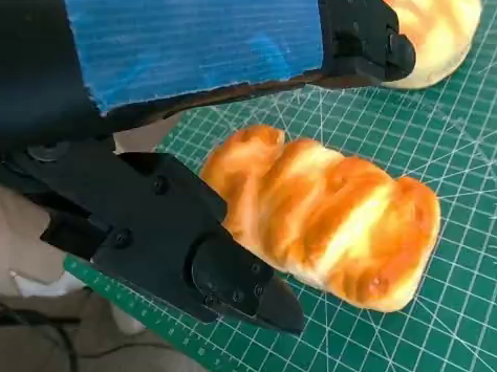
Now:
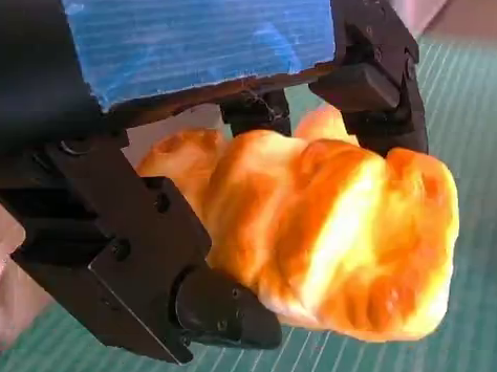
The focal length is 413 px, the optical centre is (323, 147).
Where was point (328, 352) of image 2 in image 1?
hidden
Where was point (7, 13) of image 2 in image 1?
on the gripper
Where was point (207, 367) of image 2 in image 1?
hidden
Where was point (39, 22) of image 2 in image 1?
on the gripper
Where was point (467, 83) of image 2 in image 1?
out of view
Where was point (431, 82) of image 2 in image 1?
out of view
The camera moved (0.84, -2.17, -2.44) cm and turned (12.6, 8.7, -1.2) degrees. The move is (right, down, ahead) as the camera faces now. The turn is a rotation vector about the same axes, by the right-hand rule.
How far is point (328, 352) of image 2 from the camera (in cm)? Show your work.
Match in image 1: hidden, so can't triangulate
Depth by eye ≈ 21.0 cm
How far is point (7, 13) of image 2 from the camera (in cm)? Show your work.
Match in image 1: it moves with the camera, so can't triangulate
Depth by eye ≈ 4.9 cm
